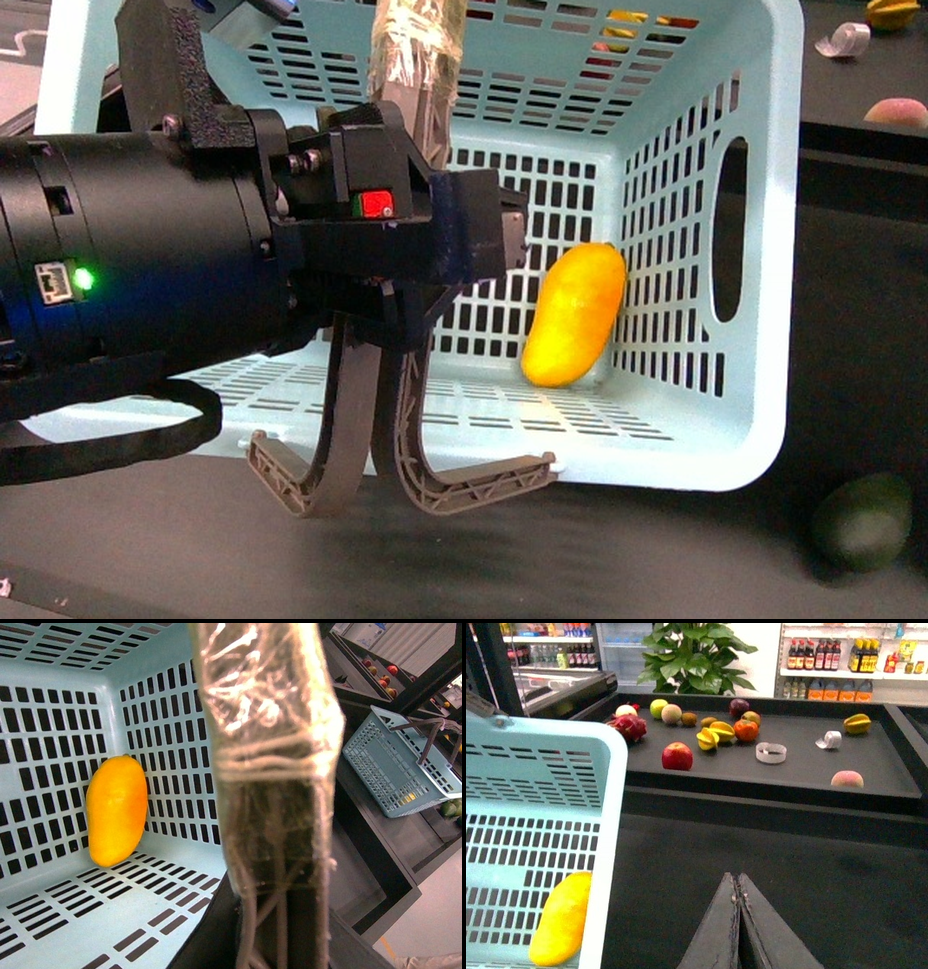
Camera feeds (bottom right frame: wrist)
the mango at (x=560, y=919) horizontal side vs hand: Left
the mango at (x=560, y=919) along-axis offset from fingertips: 220 mm
